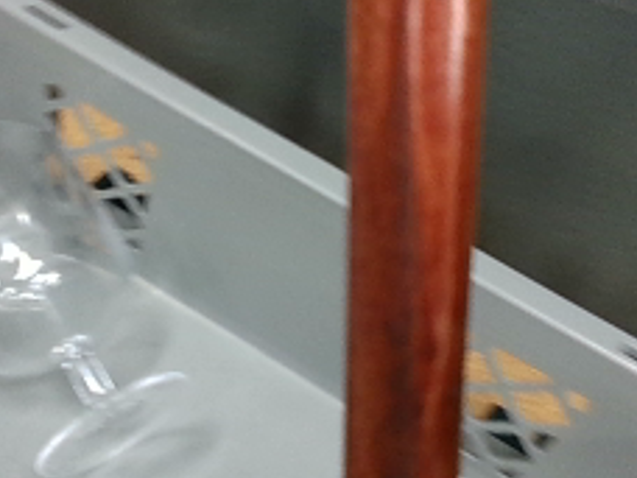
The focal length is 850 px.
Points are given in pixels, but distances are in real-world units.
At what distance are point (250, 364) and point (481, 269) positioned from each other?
137mm

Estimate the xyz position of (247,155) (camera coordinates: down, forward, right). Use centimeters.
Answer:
(-3.4, 34.7, -2.9)

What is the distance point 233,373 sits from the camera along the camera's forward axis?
413 millimetres

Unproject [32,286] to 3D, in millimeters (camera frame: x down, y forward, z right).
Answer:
(19, 350, -117)

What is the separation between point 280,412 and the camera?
0.406 meters

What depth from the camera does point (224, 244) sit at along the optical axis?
1.271 ft

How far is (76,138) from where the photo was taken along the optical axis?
1.292 feet

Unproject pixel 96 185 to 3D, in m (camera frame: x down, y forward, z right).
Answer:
(-0.025, 0.405, -0.106)

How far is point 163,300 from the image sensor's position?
429 mm

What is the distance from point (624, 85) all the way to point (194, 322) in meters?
0.242

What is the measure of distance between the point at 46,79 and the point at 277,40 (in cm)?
16.5

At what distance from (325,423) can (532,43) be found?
0.213m

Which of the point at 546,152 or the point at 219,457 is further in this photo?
the point at 546,152

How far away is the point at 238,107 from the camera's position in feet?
1.814

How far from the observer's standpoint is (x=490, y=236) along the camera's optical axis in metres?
0.524

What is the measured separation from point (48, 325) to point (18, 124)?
0.088m

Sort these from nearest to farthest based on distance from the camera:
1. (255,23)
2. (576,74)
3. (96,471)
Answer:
(96,471) → (576,74) → (255,23)

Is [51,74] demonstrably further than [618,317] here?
No

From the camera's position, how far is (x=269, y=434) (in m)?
0.397

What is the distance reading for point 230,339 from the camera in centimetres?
42.3

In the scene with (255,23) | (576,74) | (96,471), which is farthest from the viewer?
(255,23)

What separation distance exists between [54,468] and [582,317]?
22.7cm

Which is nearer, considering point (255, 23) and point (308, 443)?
point (308, 443)
